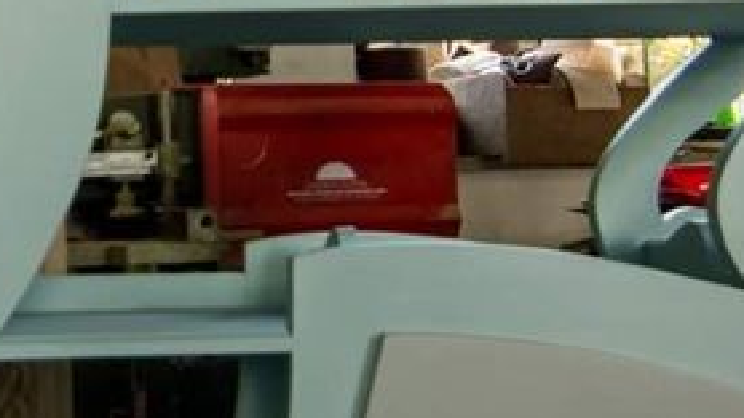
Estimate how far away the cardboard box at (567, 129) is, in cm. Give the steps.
Opposite edges: (508, 89), (648, 93)
Real size ≈ 32.9 cm
Size in pixels = √((648 - 508)² + (93 - 89)²) = 140 px
Focal length ≈ 1720 px
Distance from the camera = focal length × real size / size in pixels = 1720 × 32.9 / 140 = 404.2 cm
